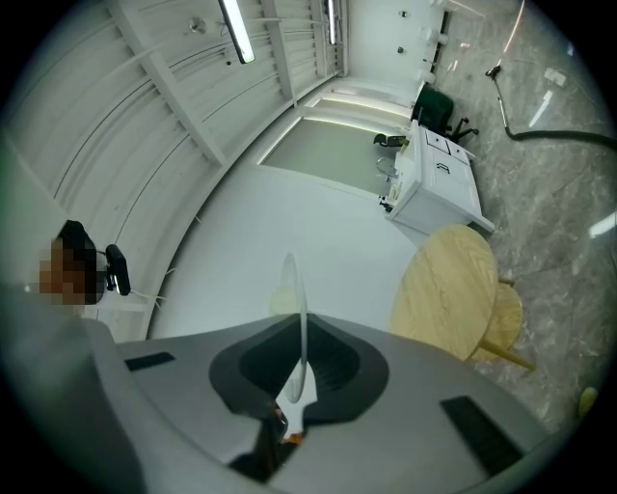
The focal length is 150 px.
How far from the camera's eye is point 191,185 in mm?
1213

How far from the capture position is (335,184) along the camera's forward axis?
1296mm

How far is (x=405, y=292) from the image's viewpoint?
59.8cm

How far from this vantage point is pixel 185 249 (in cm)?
122.9

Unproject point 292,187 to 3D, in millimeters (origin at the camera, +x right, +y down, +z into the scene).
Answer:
(-154, -522, 1336)

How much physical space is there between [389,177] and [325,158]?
77.9 cm

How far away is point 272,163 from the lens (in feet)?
5.32

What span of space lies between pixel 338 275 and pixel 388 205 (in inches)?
27.09

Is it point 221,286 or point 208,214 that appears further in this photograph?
point 208,214

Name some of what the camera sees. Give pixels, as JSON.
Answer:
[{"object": "plate", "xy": [291, 310]}, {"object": "table", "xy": [448, 290]}]

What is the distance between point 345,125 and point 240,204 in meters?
1.92

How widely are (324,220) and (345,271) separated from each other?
44.5cm

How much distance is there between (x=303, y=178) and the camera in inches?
53.55

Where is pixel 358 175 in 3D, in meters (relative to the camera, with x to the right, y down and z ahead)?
(0.530, -0.720, 1.433)

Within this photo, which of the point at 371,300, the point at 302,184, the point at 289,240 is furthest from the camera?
the point at 302,184

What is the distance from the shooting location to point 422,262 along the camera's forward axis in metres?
0.54

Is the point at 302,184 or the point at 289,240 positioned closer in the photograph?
the point at 289,240

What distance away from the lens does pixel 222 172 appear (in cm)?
134.5
